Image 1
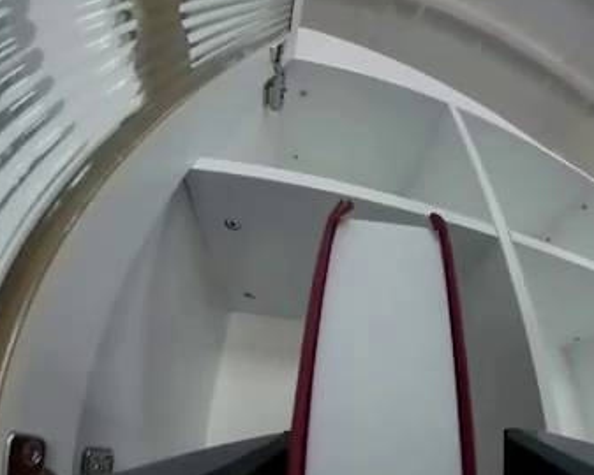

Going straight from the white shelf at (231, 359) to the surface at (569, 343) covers 626 millimeters.
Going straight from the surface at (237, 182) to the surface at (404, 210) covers 132 millimeters.
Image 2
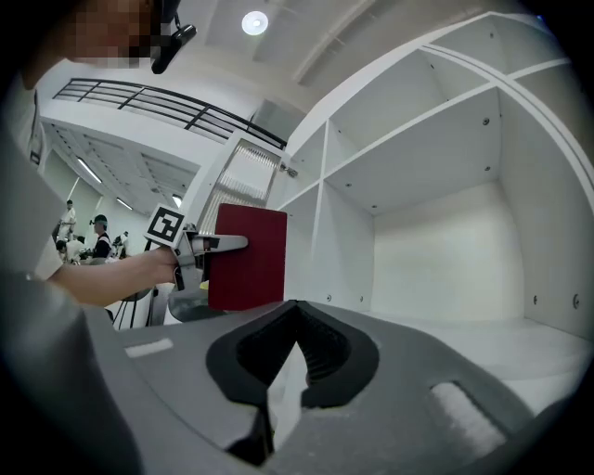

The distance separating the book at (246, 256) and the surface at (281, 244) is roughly 78 millimeters.
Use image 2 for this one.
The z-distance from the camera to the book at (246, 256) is 276 millimeters.
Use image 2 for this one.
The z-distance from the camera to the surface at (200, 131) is 1547 millimeters.
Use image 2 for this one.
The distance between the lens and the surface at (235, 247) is 258 millimeters.
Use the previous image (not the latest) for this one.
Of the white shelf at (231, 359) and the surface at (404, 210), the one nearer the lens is the surface at (404, 210).
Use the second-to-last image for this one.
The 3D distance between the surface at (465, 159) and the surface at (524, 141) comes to 237 millimeters.
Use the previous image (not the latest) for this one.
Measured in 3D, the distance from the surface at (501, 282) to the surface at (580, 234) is 489 millimeters.
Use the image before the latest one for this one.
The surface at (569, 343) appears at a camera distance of 310 millimeters.
